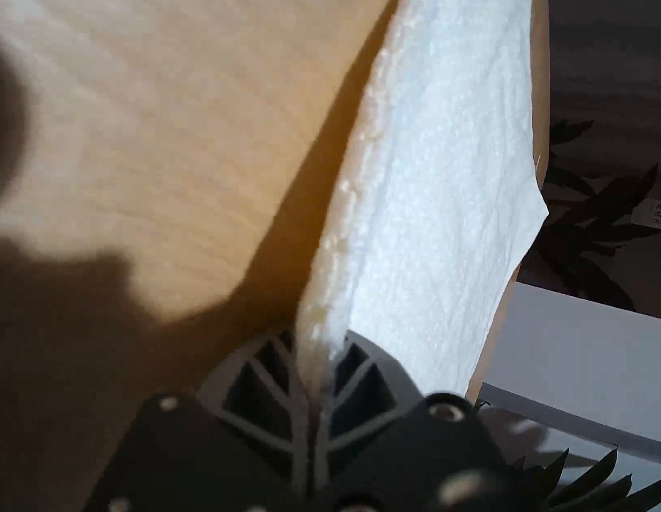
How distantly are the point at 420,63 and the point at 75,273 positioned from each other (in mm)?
125

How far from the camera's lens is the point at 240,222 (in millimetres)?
93

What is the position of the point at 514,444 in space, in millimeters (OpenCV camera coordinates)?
(555, 575, 1180)

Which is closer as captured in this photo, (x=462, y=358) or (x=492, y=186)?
(x=492, y=186)

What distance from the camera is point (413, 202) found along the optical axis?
0.161m

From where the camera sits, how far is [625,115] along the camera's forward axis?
3.276ft

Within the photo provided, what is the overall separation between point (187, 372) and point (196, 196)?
0.137 ft

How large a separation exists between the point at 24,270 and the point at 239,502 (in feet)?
0.157

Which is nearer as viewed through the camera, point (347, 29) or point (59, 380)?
point (59, 380)

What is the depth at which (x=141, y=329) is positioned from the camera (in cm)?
7.9

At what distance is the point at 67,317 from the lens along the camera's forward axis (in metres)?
0.065

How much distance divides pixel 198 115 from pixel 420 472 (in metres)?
0.075

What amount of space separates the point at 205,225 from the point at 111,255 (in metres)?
0.021

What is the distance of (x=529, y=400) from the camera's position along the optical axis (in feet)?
2.335

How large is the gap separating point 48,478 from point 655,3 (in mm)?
1140

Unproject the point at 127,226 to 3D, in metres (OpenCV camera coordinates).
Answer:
(-0.037, -0.005, 0.070)

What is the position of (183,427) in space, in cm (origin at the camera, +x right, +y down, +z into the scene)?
(-2.6, 3.1, 7.1)

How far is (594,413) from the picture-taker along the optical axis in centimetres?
64.5

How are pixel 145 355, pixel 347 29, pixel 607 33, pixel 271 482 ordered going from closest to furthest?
1. pixel 271 482
2. pixel 145 355
3. pixel 347 29
4. pixel 607 33

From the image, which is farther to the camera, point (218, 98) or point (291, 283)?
point (291, 283)

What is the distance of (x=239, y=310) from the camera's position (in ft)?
0.333

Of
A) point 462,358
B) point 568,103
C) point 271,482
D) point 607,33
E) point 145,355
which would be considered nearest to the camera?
point 271,482

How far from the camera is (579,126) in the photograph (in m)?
1.053
